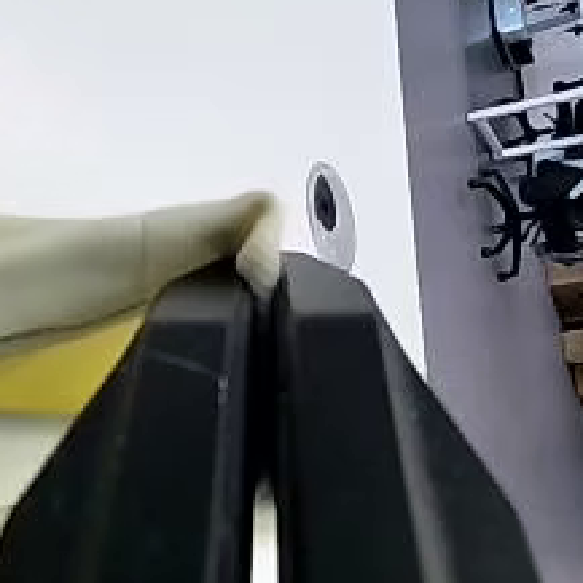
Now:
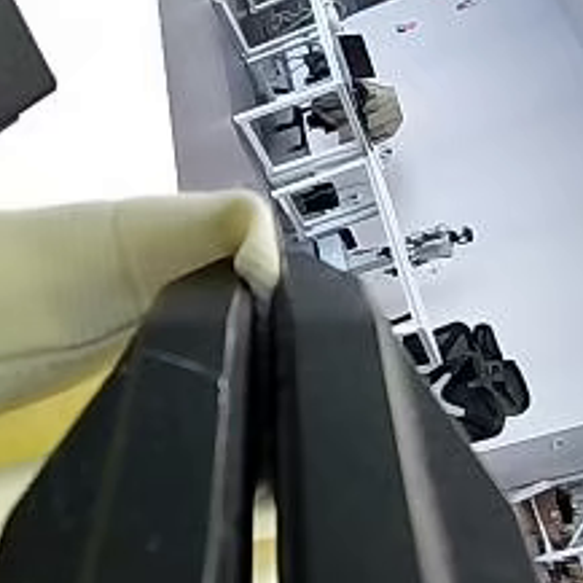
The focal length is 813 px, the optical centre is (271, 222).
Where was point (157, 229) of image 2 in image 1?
moved
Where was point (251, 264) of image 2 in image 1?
on the gripper
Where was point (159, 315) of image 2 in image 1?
on the gripper
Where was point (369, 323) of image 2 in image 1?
on the gripper
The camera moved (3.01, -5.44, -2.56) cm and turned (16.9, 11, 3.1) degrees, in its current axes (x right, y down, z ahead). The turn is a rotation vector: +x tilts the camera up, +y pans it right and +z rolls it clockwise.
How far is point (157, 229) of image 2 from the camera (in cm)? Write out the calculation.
In image 1: it moved, so can't triangulate
Depth ≈ 9.1 cm
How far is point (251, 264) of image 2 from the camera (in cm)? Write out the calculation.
In image 1: it moves with the camera, so can't triangulate
Depth ≈ 8.6 cm
